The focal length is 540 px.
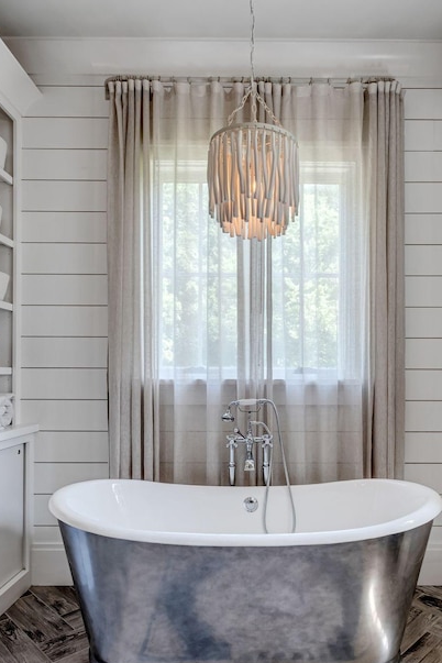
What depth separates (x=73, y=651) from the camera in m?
2.04

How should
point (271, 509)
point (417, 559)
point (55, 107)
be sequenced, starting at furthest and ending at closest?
1. point (55, 107)
2. point (271, 509)
3. point (417, 559)

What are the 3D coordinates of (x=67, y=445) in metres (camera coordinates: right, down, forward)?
(-0.79, 0.60, 2.77)

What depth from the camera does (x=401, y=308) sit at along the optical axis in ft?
8.58

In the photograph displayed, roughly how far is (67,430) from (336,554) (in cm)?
162

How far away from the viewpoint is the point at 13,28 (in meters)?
2.84

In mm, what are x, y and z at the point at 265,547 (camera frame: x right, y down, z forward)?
(144, 698, 1677)

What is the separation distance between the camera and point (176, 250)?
106 inches

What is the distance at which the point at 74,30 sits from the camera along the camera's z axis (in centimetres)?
282

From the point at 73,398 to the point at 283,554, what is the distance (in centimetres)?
151

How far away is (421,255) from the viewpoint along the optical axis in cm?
275

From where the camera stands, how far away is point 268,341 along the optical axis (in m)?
2.64

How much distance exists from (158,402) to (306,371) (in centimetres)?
74

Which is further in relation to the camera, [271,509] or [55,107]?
[55,107]

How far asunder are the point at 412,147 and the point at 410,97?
10.1 inches

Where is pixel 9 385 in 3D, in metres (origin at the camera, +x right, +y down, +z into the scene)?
(-1.07, 0.28, 2.77)

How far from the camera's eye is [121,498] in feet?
7.90

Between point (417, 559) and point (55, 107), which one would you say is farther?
point (55, 107)

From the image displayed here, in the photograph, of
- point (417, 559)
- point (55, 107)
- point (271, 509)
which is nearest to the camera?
point (417, 559)

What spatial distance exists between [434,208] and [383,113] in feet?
1.74

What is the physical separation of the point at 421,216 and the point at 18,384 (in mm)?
2227

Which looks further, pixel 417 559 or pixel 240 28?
pixel 240 28

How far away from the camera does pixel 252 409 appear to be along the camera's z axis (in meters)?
2.60
